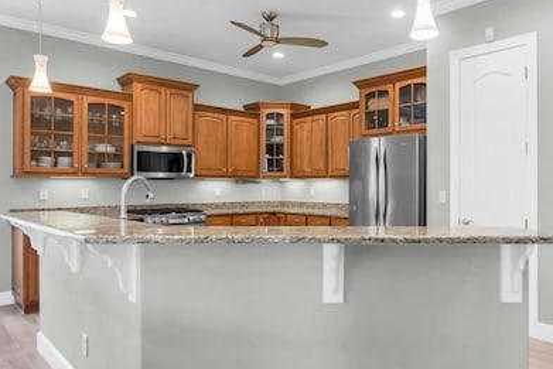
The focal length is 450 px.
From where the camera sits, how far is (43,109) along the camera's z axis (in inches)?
191

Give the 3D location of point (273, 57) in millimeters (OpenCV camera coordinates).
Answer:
(-16, -1689, 5952)

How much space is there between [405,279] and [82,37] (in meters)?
4.78

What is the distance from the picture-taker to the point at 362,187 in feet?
15.1

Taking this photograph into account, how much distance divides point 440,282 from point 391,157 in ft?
8.50

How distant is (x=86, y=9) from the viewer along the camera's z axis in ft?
14.9

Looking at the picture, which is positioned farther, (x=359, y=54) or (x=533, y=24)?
(x=359, y=54)

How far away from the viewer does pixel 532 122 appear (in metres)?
3.27

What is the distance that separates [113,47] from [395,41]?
3309mm

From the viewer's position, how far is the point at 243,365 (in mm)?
1966

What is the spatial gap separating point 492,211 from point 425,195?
2.31ft

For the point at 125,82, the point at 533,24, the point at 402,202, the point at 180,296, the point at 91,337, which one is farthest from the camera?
the point at 125,82

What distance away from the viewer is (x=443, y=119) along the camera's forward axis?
153 inches

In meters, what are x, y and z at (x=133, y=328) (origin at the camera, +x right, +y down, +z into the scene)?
(-0.61, 0.62, 2.07)

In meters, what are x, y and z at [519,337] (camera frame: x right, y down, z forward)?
(1.05, 0.66, 1.82)

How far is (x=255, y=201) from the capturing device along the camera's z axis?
22.6 ft

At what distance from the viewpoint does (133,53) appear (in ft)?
18.7

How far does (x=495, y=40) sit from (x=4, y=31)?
187 inches

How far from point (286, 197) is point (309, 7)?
132 inches

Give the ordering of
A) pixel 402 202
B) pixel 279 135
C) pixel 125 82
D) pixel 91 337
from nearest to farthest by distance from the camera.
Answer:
pixel 91 337 → pixel 402 202 → pixel 125 82 → pixel 279 135

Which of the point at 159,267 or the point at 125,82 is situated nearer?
the point at 159,267

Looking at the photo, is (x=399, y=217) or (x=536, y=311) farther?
(x=399, y=217)

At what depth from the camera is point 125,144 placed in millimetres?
5332
